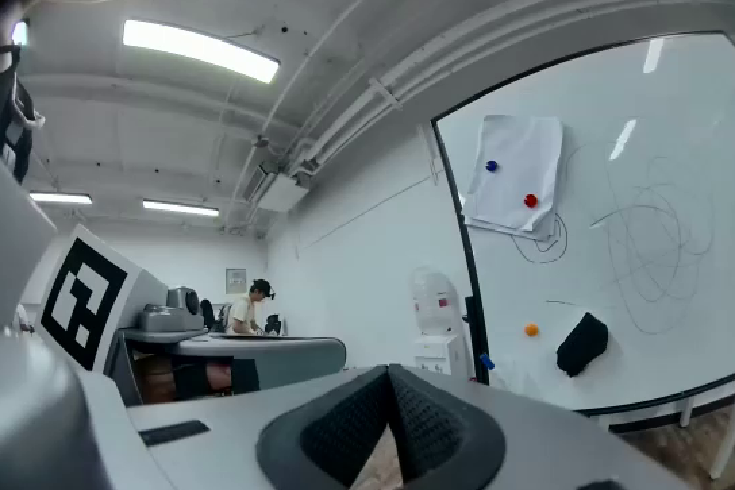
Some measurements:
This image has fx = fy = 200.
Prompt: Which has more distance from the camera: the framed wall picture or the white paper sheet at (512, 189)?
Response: framed wall picture

